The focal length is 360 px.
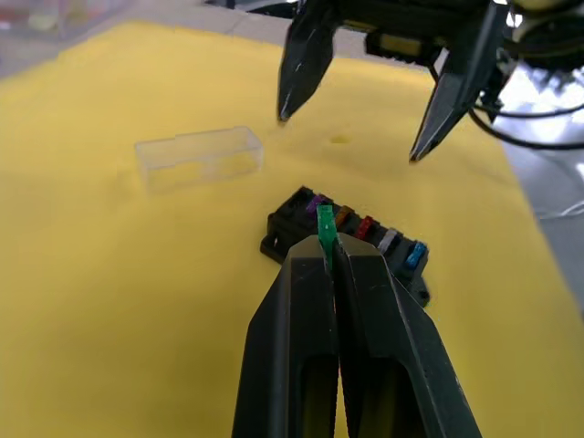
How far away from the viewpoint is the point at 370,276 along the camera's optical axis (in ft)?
0.232

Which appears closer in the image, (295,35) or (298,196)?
(295,35)

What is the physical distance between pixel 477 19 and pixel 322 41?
2.59 inches

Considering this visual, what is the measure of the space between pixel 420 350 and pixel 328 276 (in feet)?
0.068

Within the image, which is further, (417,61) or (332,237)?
(417,61)

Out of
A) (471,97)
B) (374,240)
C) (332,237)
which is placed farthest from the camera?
(374,240)

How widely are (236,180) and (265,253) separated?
0.074 metres

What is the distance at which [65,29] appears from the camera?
0.464m

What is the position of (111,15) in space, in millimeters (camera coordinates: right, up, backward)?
(-278, 312, -542)

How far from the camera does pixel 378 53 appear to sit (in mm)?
187

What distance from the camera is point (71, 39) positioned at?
17.89 inches

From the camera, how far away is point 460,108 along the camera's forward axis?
13.2 centimetres

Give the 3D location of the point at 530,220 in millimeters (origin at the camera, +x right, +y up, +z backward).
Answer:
(199, -1, -300)

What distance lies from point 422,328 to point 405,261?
147mm

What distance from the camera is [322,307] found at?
0.208 feet

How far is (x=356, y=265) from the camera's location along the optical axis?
73 mm

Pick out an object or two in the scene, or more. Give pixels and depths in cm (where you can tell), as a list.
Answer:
- clear cover (198, 158)
- small black plastic fuse box (350, 232)
- green fuse (325, 235): 9.3 cm

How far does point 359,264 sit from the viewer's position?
74 mm
